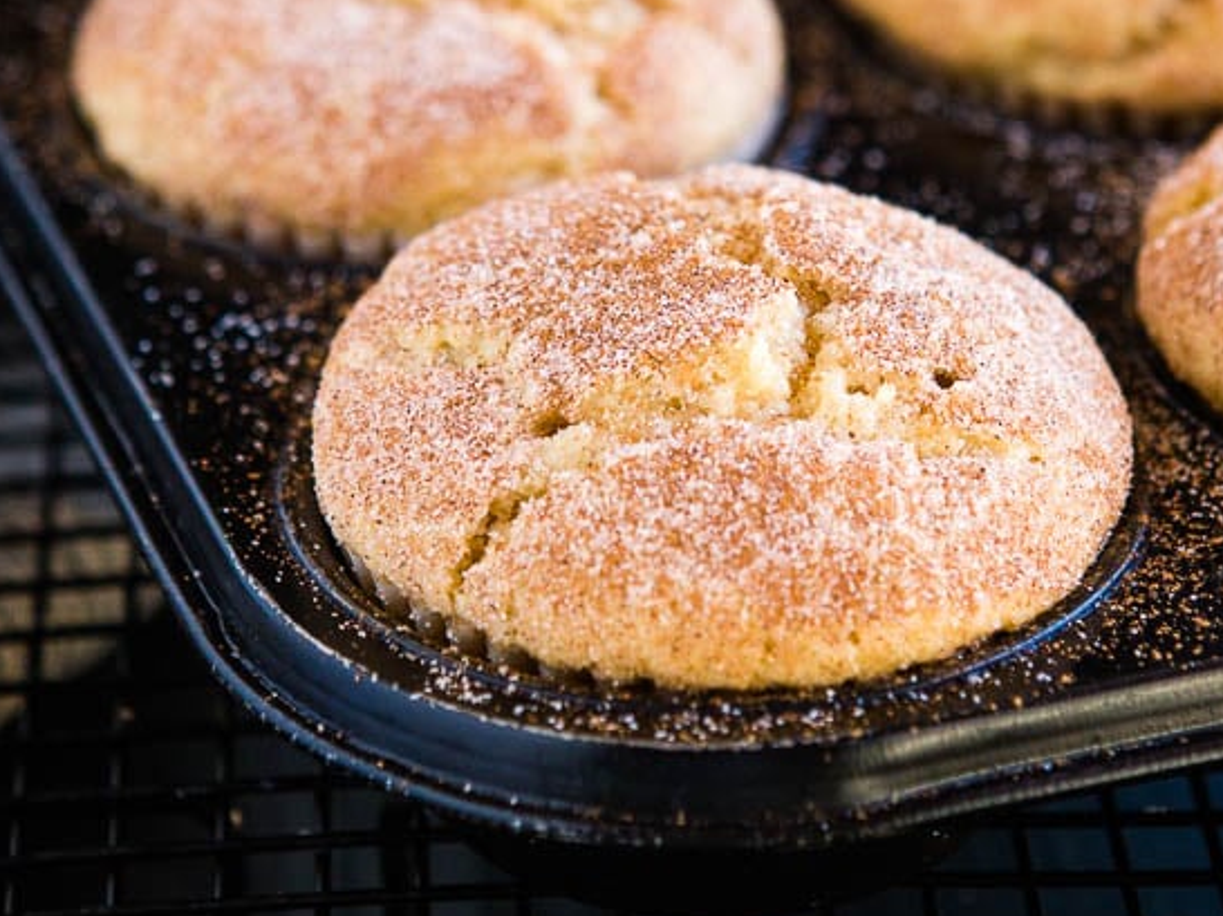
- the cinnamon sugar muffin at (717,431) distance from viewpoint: 15.2 in
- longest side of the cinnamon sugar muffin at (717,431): 3.4 in
